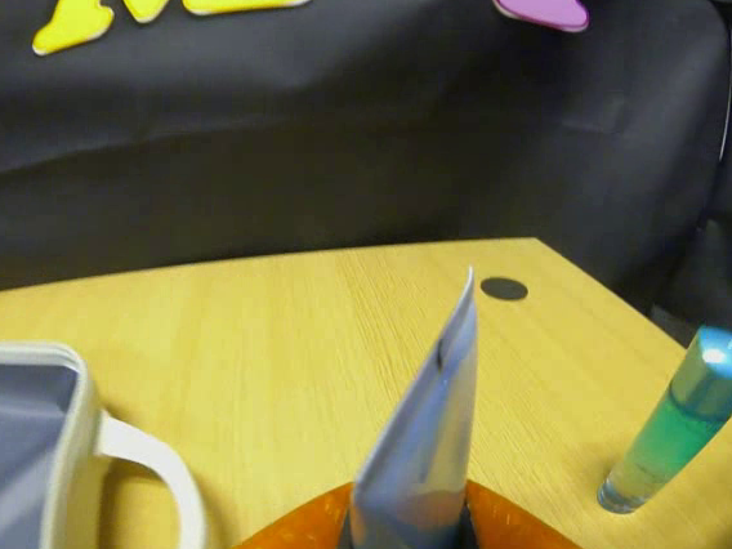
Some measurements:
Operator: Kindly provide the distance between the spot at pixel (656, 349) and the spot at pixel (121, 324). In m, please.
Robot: roughly 0.522 m
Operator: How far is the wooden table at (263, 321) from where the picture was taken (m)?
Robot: roughly 0.360 m
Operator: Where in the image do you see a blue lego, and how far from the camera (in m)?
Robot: not in frame
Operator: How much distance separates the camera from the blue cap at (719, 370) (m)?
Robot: roughly 0.108 m
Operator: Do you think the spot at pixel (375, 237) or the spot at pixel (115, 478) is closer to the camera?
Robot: the spot at pixel (115, 478)
